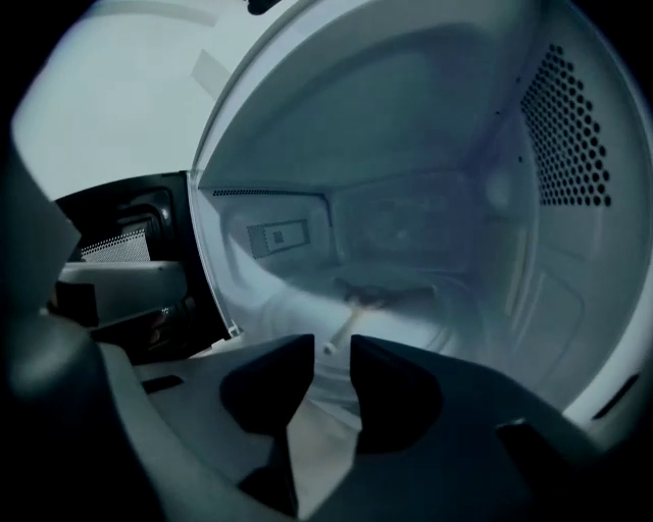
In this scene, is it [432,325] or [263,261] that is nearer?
[432,325]

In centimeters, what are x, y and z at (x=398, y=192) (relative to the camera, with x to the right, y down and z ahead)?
(12.2, -12.4, 24.9)

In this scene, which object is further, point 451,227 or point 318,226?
point 318,226

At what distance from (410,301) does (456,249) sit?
5.26 inches

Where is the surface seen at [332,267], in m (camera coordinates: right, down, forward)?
(0.005, 0.015, 0.349)

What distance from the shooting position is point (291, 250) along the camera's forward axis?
0.305 m

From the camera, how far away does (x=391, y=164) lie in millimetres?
202

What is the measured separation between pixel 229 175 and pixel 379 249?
289 millimetres

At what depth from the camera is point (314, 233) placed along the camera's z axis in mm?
347

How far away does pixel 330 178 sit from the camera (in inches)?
9.84

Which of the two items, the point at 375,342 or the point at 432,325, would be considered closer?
the point at 375,342

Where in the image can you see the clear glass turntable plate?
(408, 320)

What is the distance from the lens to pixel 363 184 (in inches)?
10.85

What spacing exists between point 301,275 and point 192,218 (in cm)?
20.7

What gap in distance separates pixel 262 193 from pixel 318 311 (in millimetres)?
202

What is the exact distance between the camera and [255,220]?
234mm

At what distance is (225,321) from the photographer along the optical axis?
0.191m

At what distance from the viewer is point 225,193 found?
17.3 cm
